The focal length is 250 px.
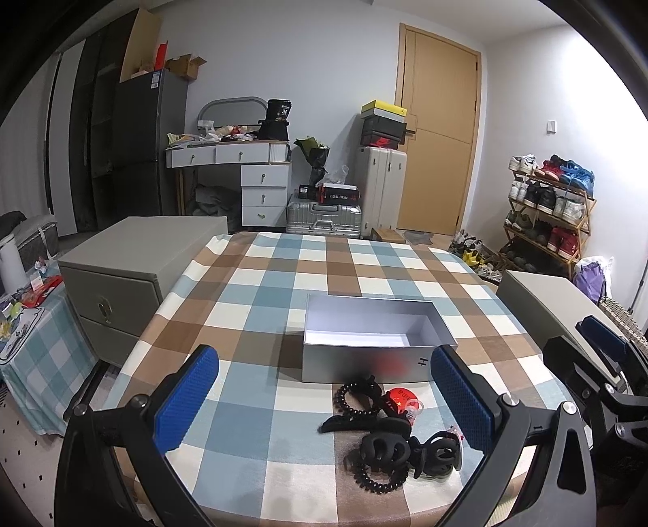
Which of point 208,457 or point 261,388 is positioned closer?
point 208,457

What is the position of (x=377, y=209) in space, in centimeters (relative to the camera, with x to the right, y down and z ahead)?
(38.1, -48.9, 172.6)

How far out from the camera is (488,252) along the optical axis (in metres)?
1.85

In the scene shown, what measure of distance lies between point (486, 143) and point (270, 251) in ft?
8.12

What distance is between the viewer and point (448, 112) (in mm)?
1774

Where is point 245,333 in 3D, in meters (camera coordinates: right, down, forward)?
(-0.114, 0.080, 0.341)

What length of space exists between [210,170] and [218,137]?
1.627ft

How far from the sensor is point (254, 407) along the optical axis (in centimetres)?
23.7

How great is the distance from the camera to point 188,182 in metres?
1.88

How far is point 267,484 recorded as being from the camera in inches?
6.36

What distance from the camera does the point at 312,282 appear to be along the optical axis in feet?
1.59

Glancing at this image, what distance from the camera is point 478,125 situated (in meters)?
1.79

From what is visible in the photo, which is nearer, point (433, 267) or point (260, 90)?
point (433, 267)

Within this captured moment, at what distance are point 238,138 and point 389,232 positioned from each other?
1.28 metres

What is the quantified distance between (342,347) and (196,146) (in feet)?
6.00

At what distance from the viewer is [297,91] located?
1.67m

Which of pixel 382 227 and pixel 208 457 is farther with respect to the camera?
pixel 382 227

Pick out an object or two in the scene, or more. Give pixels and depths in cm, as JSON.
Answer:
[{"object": "grey cabinet", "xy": [134, 276], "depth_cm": 37.1}]
